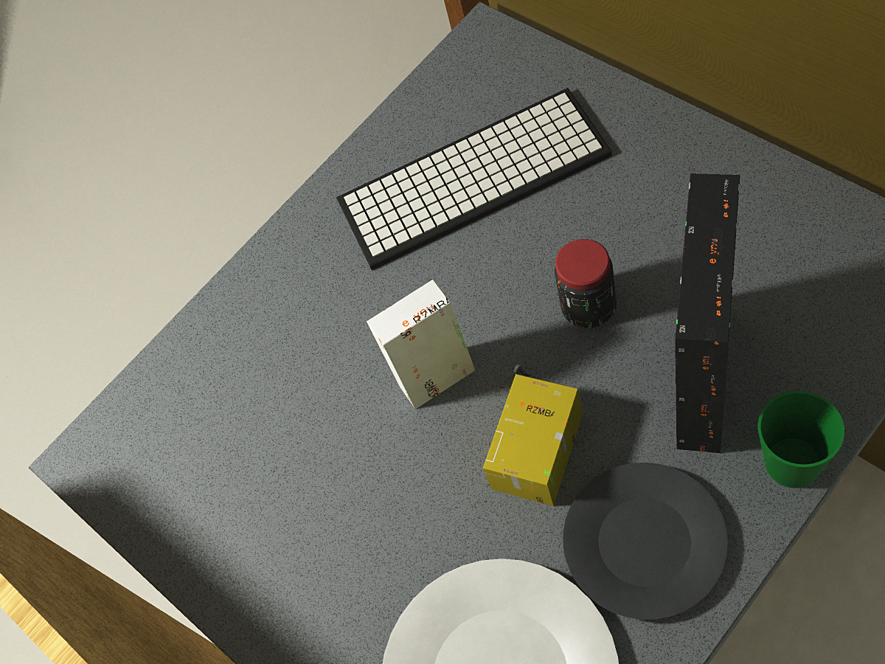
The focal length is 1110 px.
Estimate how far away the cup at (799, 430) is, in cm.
118.2
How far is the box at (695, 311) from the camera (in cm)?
100.5
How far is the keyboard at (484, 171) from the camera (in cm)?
151.4
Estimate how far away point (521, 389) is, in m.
1.274
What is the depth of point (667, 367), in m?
1.329
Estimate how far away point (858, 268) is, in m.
1.343
